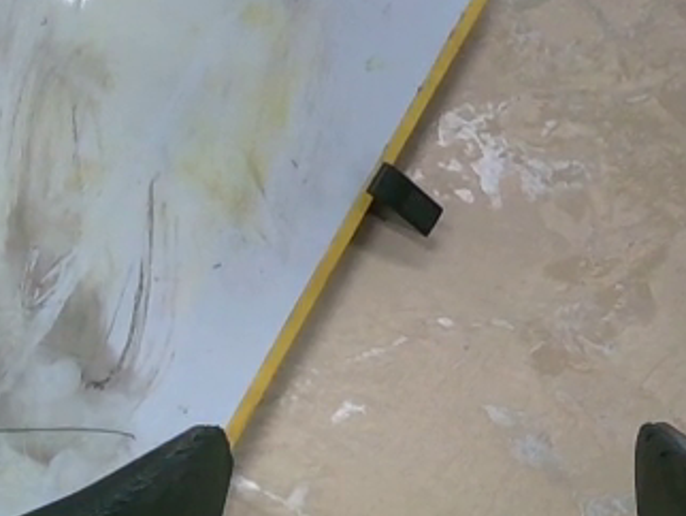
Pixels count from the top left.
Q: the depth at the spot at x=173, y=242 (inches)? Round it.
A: 11
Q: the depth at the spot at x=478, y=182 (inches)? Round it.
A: 13
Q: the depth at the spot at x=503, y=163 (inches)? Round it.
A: 13
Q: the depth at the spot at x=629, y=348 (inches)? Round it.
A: 13
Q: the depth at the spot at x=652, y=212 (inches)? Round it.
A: 13
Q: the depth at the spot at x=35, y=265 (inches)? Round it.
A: 10
